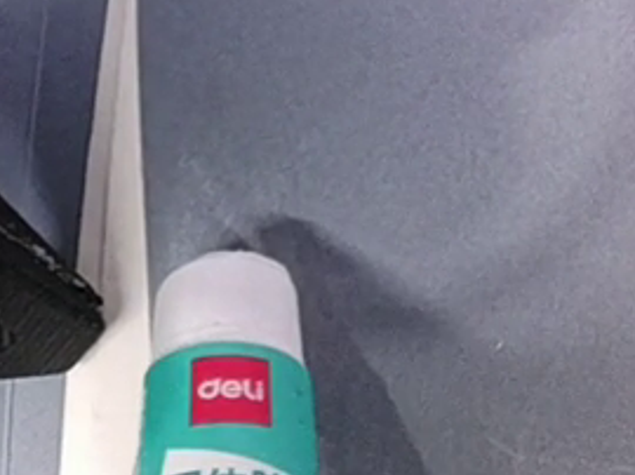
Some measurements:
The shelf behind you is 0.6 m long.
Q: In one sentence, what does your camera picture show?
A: A green tube with a white cap and a red deli label is seen close up against a grey surface, with a black object at the left edge.
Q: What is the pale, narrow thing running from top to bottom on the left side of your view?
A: It is a whitish strip that looks like an edge or a border beside the grey surface.
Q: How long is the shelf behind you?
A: The shelf behind you is 0.6 m long.
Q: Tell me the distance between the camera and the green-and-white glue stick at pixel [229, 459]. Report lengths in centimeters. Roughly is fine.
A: 9 cm
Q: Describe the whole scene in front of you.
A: A teal-green tube with a white cap stands out at the bottom of the view, over a plain grey surface with dark shadows on it. A pale strip runs down the left side, with a bluish-grey area beyond it. Part of a black object, probably your gripper, pokes in from the left edge.
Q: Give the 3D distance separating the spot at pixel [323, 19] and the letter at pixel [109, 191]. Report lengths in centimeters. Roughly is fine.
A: 5 cm
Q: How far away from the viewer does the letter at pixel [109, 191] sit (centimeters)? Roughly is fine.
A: 13 cm
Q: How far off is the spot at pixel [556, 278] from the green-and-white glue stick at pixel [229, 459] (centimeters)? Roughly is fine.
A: 6 cm
